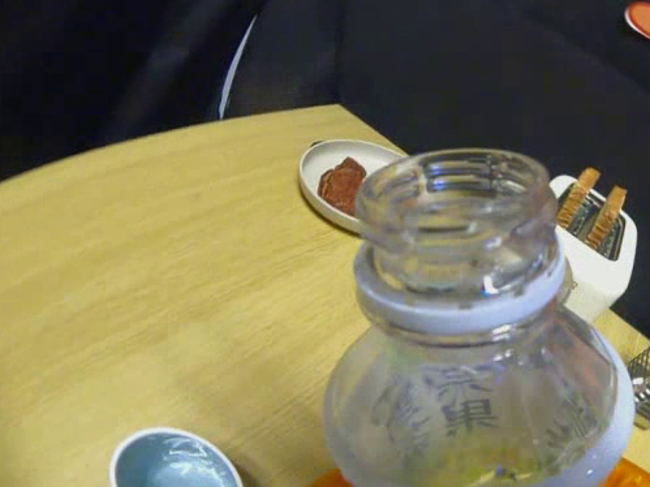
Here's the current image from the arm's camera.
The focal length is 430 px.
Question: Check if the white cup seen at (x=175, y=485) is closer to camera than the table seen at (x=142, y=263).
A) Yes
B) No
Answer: A

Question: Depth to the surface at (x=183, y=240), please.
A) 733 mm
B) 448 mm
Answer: B

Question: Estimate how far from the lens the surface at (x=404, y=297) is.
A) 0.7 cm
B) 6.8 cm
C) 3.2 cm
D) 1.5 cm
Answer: B

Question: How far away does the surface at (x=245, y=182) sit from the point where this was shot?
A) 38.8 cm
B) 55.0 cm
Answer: B

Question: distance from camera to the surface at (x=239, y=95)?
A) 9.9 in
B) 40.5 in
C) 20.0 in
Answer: B

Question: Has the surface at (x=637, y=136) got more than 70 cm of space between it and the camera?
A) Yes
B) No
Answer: B

